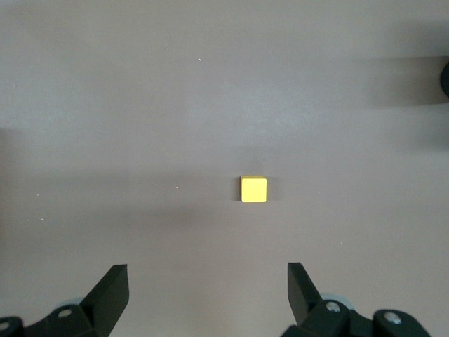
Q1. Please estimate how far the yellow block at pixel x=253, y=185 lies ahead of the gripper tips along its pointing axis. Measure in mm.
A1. 386

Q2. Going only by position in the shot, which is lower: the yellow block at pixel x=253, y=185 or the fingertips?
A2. the fingertips

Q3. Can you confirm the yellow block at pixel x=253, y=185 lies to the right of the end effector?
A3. yes

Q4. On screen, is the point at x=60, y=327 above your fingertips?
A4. no

